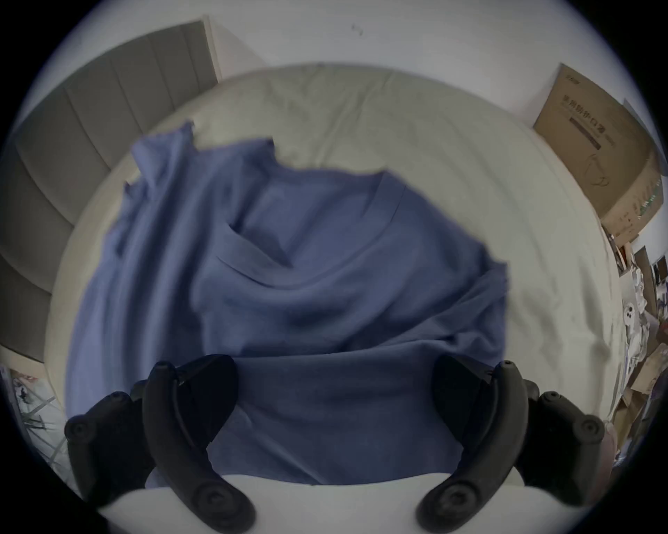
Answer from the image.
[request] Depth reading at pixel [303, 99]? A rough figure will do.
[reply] 25 centimetres.
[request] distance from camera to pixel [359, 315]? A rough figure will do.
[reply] The camera is 11 centimetres from pixel [359, 315].
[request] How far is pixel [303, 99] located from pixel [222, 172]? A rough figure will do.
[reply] It comes to 23 centimetres.
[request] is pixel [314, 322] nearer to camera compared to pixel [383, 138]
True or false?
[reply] True
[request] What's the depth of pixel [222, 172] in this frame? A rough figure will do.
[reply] The depth is 14 centimetres.
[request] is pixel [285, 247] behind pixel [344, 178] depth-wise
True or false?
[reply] False
